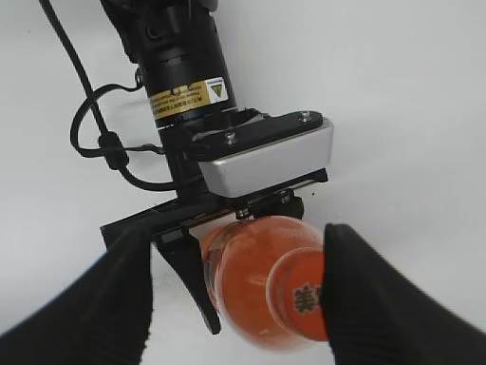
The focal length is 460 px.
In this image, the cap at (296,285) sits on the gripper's right.
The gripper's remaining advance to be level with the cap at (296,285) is 1.9 centimetres.
